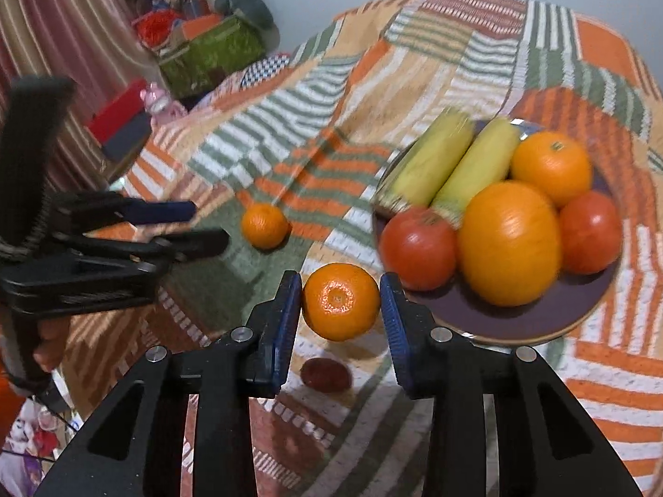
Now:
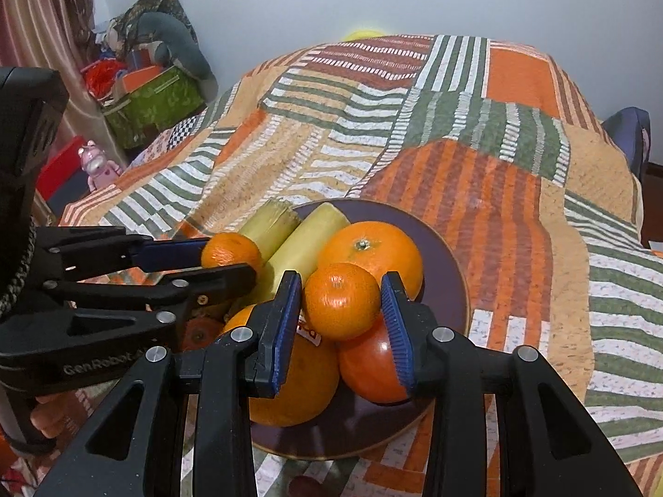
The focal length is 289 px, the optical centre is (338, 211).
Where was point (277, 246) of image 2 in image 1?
[465, 150]
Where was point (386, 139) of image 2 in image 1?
[509, 81]
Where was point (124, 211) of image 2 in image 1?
[238, 128]
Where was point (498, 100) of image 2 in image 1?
[593, 63]
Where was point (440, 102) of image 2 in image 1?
[548, 57]
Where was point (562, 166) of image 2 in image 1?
[646, 126]
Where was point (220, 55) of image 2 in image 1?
[283, 6]
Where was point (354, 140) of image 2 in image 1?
[480, 78]
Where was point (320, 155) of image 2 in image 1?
[450, 87]
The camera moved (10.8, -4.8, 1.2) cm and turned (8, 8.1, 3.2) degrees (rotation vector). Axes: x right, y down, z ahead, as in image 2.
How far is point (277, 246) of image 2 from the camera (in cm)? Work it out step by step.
In image 1: (465, 150)
Lens distortion: too large to triangulate
Depth by eye ≈ 20.3 cm
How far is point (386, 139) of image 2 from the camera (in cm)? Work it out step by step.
In image 1: (509, 81)
Lens distortion: too large to triangulate
Depth by eye ≈ 32.7 cm
